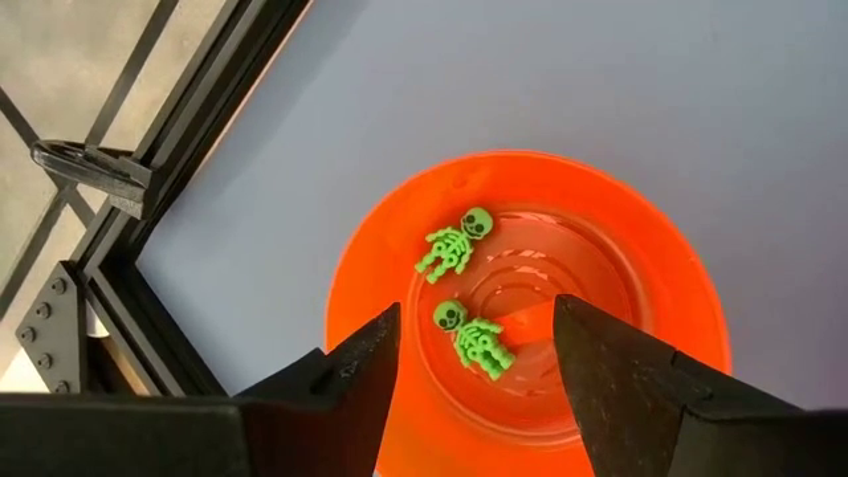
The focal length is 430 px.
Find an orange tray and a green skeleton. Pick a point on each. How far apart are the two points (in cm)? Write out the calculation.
Orange tray: pixel (584, 243), depth ≈ 15.8 cm
Green skeleton: pixel (478, 346), depth ≈ 16.4 cm
Offset across the image ≈ 5.5 cm
Depth offset = 16.4 - 15.8 = 0.6 cm
Total distance = √(offset across the image² + depth offset²) = √(5.5² + 0.6²) = 5.5 cm
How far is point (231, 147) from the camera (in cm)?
21.8
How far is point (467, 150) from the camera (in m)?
0.175
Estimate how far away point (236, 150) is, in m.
0.217
